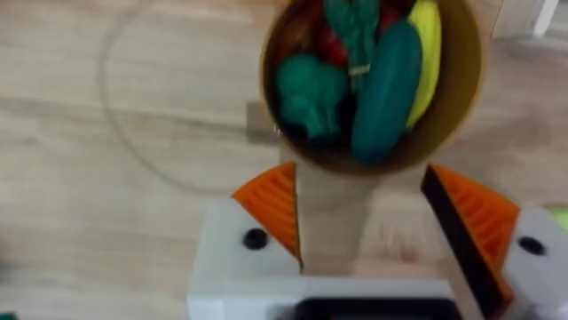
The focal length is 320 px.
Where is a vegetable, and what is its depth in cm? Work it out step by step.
Position in the image: (388, 89)
Edges: (366, 160), (410, 23)
Size in pixels = √((410 - 366)² + (160 - 23)²) = 144 px
Actual size ≈ 8.7 cm
Depth = focal length · actual size / size in pixels = 320 · 8.7 / 144 = 19.3 cm
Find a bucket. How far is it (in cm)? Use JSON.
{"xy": [461, 99], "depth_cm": 21.2}
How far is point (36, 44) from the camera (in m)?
0.287
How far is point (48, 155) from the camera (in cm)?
32.3
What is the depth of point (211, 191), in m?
0.335
